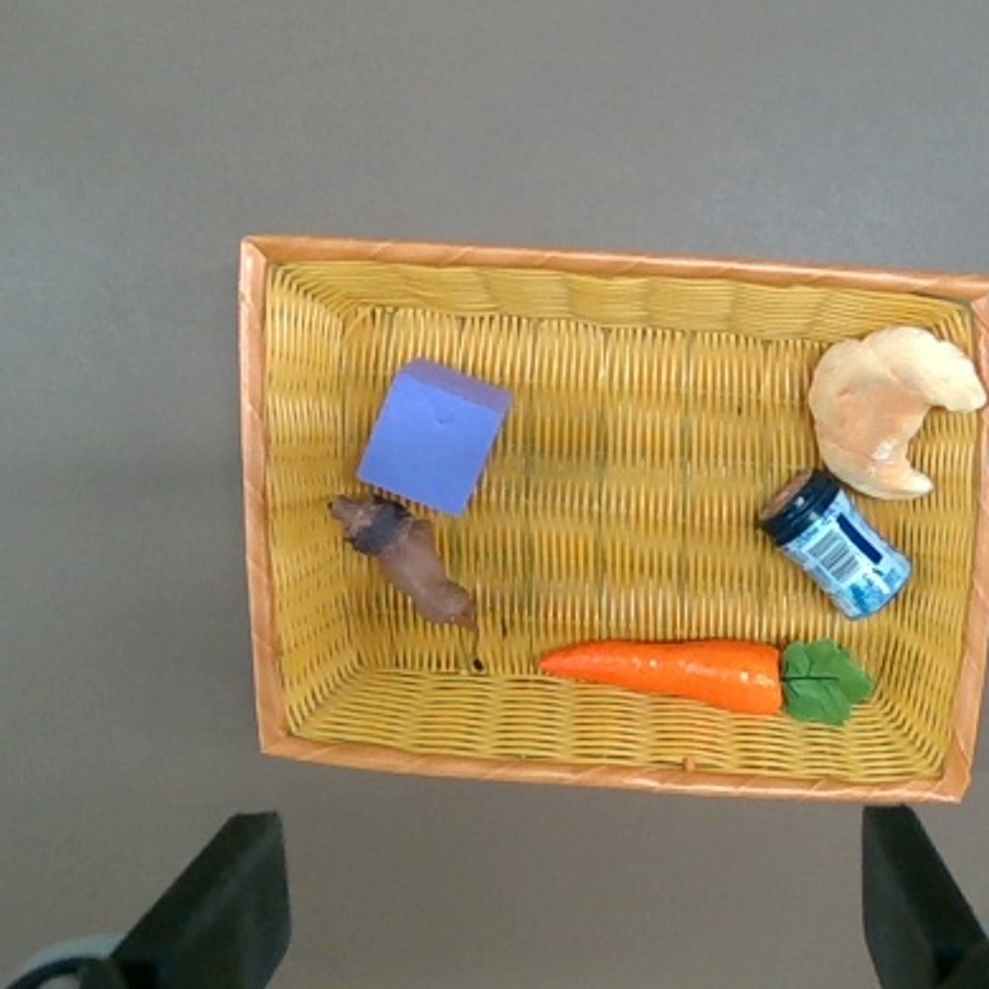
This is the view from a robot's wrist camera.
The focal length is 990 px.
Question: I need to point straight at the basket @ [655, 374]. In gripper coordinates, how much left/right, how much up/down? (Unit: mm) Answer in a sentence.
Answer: You'd move 22mm right and 65mm up.

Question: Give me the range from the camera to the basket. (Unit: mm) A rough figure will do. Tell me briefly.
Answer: Approximately 564mm.

